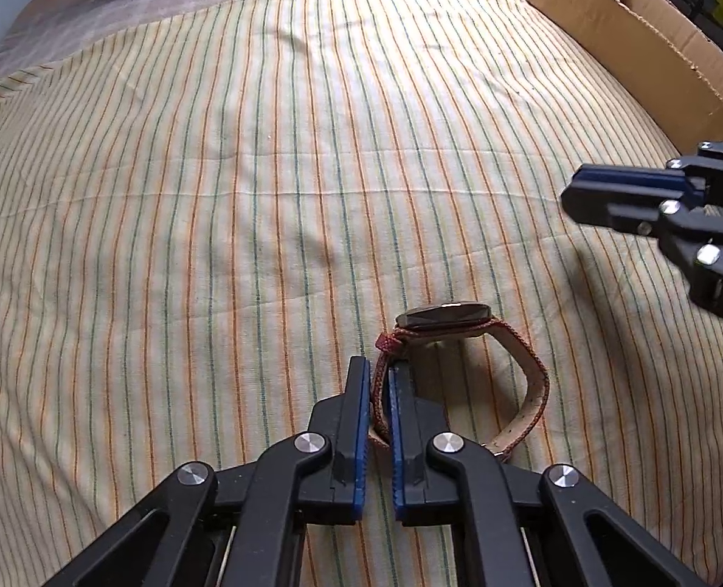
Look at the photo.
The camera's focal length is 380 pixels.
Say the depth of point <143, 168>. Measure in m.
0.153 m
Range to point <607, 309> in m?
0.142 m
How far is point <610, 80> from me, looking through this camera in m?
0.206 m
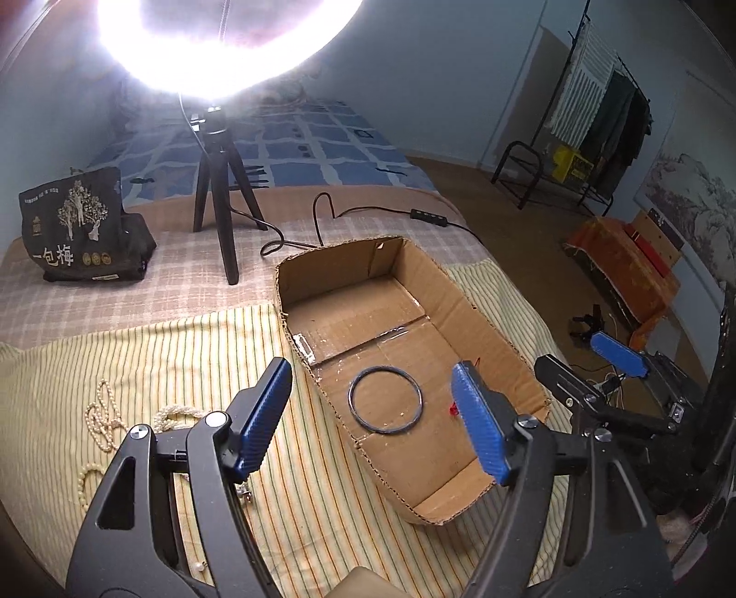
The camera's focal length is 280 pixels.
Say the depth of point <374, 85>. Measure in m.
1.269 m
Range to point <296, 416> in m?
0.223 m
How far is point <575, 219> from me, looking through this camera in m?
1.861 m
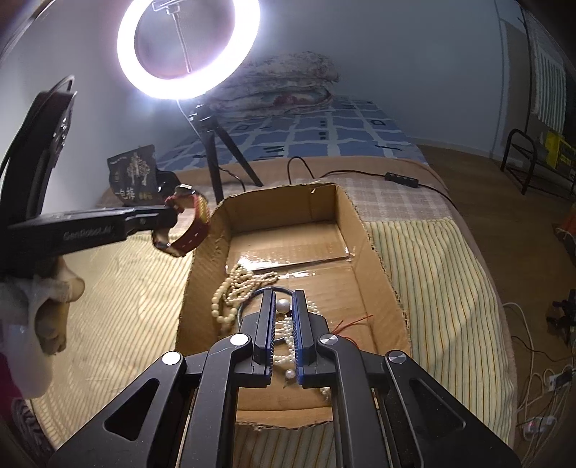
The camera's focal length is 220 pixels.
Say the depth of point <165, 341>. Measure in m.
0.213 m
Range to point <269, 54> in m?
0.795 m
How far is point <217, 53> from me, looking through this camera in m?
0.232 m
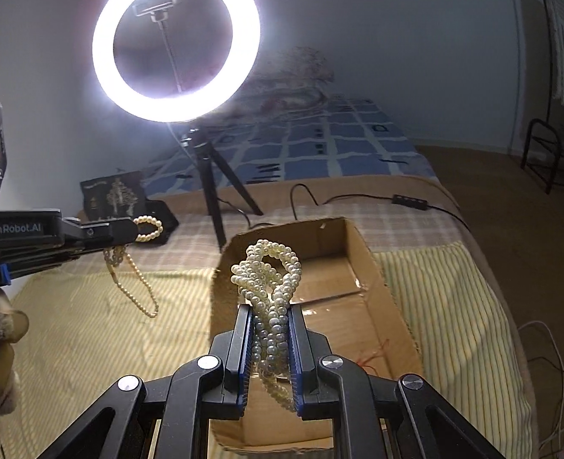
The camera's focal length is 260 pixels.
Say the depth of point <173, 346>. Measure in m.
0.286 m
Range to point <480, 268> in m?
0.317 m
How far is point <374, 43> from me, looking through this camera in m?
1.158 m
